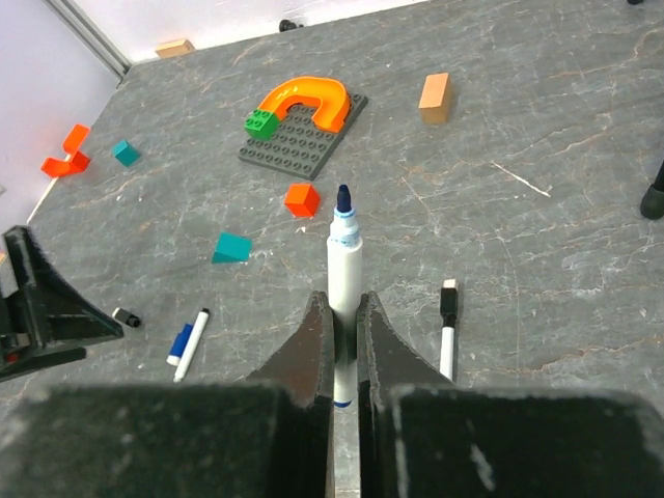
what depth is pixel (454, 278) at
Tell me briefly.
377 mm, roughly.
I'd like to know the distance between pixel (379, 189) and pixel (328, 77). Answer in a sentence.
I get 223 mm.
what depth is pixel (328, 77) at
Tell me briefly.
Roughly 599 mm from the viewpoint.
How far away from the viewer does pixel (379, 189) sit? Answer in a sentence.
The depth is 462 mm.
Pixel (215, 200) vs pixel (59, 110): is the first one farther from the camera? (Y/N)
N
